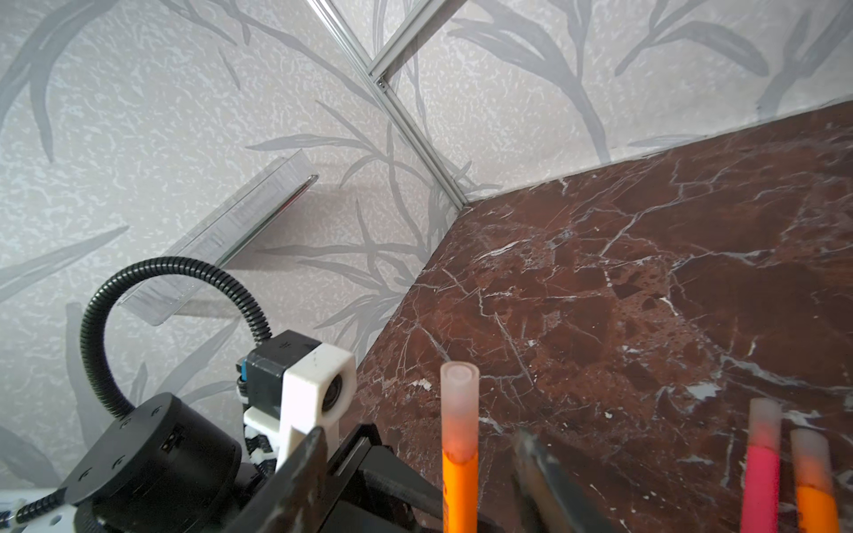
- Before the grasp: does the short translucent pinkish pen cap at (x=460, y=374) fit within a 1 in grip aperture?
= yes
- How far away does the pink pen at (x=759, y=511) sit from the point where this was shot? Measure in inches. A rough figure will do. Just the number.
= 8
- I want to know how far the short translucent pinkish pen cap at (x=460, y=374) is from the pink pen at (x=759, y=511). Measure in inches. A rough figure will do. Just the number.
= 10
